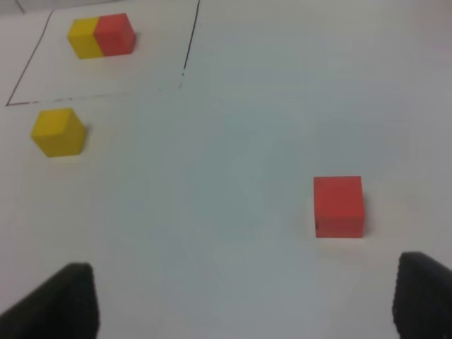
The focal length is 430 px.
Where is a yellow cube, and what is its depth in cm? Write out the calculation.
Position in the image: (58, 132)
Edge pixels: (31, 135), (85, 130)
Size in pixels = sqrt((85 - 31)^2 + (135 - 130)^2) = 54 px
Physical size ≈ 5.8 cm
Distance from the camera = focal length * physical size / size in pixels = 430 * 5.8 / 54 = 46.2 cm
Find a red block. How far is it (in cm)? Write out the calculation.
Position in the image: (337, 194)
Edge pixels: (339, 176), (339, 237)
Size in pixels = 237 - 176 = 61 px
Physical size ≈ 5.2 cm
Distance from the camera = focal length * physical size / size in pixels = 430 * 5.2 / 61 = 36.7 cm
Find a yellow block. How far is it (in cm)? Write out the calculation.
Position in the image: (80, 35)
Edge pixels: (69, 40), (95, 37)
Size in pixels = sqrt((95 - 69)^2 + (40 - 37)^2) = 26 px
Physical size ≈ 3.7 cm
Distance from the camera = focal length * physical size / size in pixels = 430 * 3.7 / 26 = 61.2 cm
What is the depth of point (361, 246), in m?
0.36
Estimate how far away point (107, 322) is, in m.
0.36
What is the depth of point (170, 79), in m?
0.54
